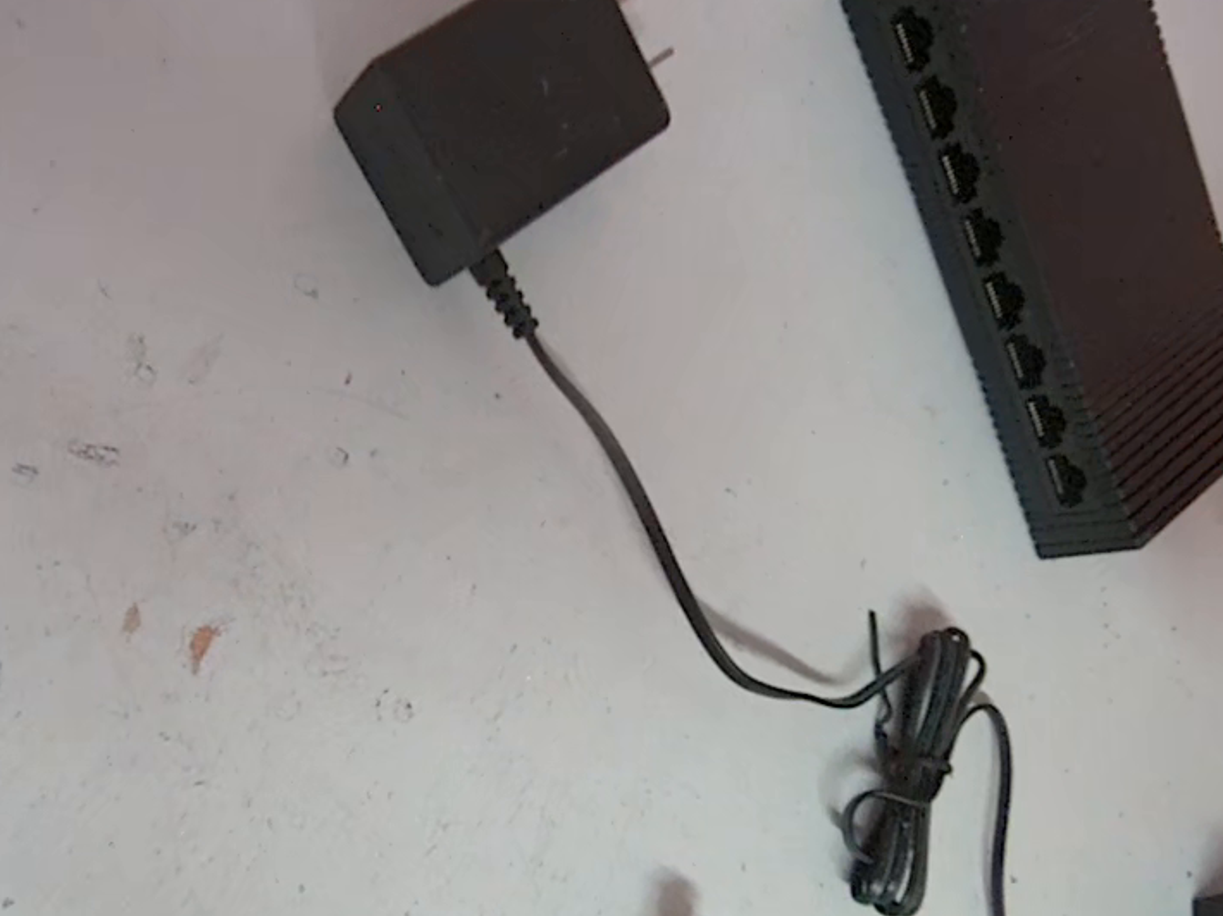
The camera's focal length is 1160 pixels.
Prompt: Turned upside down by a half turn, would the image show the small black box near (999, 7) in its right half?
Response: No

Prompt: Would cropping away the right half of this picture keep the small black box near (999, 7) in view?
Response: No

